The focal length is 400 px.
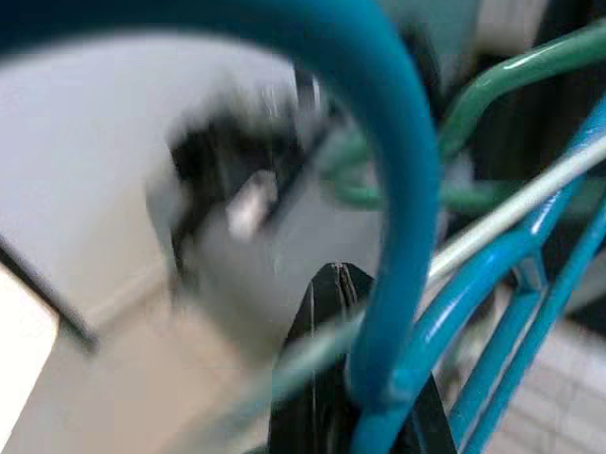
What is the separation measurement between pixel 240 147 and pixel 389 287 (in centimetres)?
75.9

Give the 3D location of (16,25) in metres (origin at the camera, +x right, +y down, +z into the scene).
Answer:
(-0.055, -0.038, 0.076)

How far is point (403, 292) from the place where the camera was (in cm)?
6.6

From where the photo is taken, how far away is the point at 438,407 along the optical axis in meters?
0.068

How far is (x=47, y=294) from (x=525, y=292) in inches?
39.31

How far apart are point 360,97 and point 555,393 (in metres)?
1.064

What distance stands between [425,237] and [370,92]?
2.5cm

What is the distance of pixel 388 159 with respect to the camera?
0.212 ft

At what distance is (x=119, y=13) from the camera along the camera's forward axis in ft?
0.239

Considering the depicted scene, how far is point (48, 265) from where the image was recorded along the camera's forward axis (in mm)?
844

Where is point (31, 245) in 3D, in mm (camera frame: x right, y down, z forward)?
(-544, 37, 801)

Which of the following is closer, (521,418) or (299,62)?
(299,62)

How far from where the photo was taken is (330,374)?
70 mm

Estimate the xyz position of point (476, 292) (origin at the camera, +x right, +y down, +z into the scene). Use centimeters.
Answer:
(3.1, 1.2, 7.2)

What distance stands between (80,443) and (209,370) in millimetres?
285

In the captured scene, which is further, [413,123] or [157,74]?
[157,74]

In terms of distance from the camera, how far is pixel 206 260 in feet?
2.570

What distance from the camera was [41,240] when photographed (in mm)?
810

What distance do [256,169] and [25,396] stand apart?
0.720m

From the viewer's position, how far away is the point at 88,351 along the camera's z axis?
95.6 cm

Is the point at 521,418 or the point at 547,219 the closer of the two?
the point at 547,219
